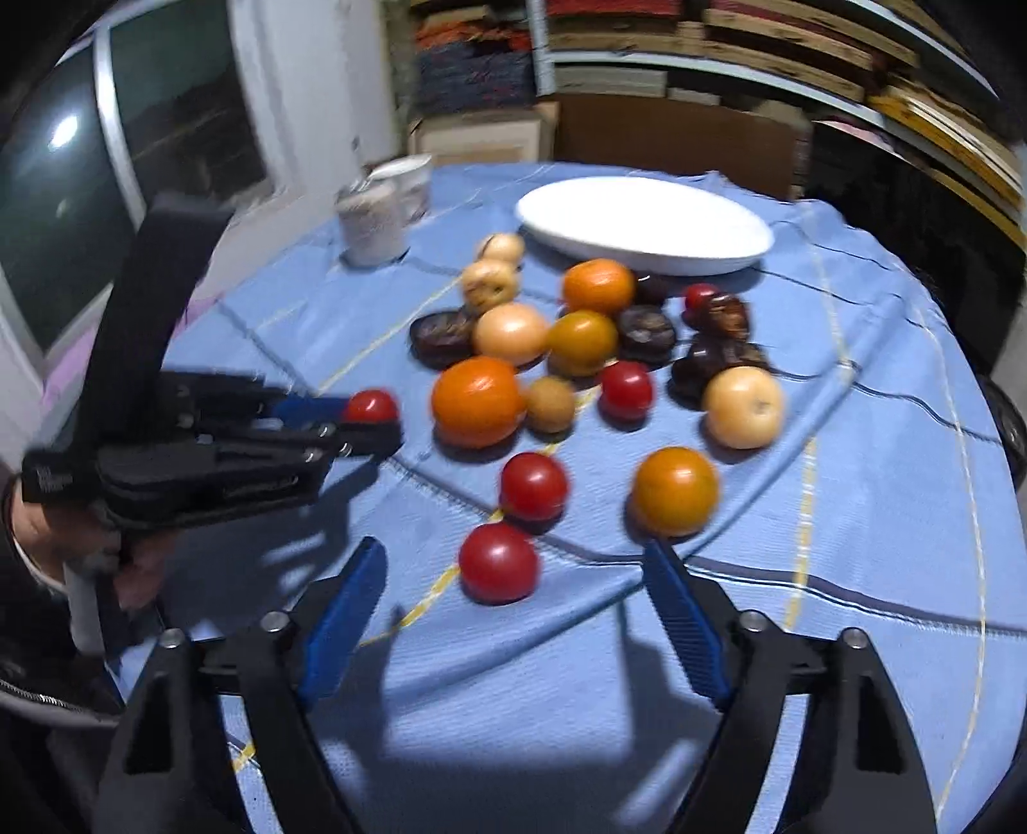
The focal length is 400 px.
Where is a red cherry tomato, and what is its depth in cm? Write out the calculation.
Pixel: (533, 482)
Edge pixels: (533, 521), (535, 452)
Apparent size = √((535 - 533)² + (521 - 452)²) = 69 px
Physical size ≈ 2.8 cm
Distance from the camera = focal length · physical size / apparent size = 400 · 2.8 / 69 = 16.2 cm
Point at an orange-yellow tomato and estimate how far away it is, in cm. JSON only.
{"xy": [675, 491], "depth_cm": 13.9}
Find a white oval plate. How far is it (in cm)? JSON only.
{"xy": [661, 227], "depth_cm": 36.2}
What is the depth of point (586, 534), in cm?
16.5
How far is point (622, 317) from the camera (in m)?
0.23
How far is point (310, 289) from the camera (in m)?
0.35
